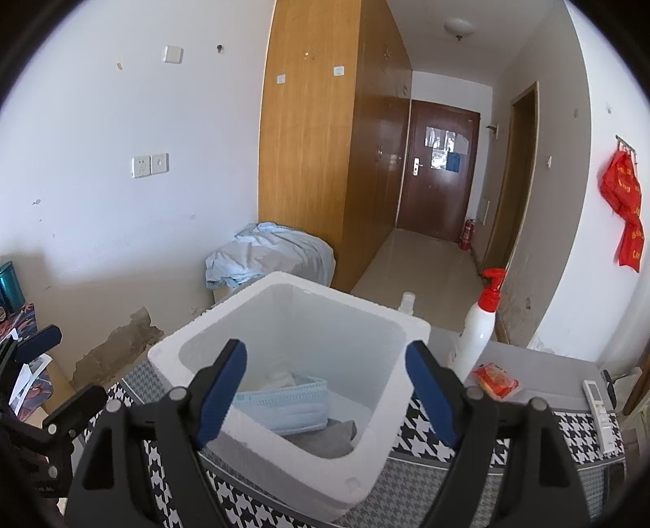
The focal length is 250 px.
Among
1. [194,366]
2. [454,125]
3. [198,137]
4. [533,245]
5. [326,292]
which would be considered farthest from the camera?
[454,125]

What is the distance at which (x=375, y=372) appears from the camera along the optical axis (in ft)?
0.81

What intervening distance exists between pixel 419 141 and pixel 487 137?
41.54 inches

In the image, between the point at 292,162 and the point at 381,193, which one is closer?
the point at 292,162

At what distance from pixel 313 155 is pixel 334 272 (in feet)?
2.26

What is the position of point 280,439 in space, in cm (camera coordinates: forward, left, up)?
(11.2, 2.4, -8.8)

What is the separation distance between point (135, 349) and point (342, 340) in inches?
45.87

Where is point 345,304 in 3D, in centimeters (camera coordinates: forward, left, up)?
(23.8, -1.9, -2.7)

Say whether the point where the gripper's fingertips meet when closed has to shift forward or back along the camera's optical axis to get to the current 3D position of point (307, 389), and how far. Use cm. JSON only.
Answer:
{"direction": "forward", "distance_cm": 8.8}

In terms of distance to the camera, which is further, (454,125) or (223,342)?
(454,125)

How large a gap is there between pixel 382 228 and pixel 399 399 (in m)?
2.67

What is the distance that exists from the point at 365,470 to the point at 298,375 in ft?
0.73

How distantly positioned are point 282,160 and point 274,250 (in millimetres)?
551

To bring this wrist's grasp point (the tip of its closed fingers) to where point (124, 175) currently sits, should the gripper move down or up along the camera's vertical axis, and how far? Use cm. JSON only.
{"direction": "up", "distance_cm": 43.1}

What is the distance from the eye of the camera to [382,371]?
0.24 meters

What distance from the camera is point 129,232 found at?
781 millimetres

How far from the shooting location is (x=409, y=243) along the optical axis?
318.0 cm

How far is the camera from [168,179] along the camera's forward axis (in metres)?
0.89

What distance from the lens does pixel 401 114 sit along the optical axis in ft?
7.70

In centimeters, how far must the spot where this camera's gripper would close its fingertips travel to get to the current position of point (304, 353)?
16.9

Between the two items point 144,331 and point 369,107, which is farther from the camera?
point 369,107

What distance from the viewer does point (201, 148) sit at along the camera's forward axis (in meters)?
0.99

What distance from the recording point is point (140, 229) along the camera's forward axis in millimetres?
827

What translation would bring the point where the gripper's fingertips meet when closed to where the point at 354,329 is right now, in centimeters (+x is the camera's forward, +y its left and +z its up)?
(11.2, -2.7, -1.5)

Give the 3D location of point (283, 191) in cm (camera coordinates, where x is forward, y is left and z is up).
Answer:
(143.8, 25.2, 51.9)

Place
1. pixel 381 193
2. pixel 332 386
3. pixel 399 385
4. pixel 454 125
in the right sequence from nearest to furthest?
pixel 399 385 → pixel 332 386 → pixel 381 193 → pixel 454 125

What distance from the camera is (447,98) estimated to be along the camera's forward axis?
256.5 cm
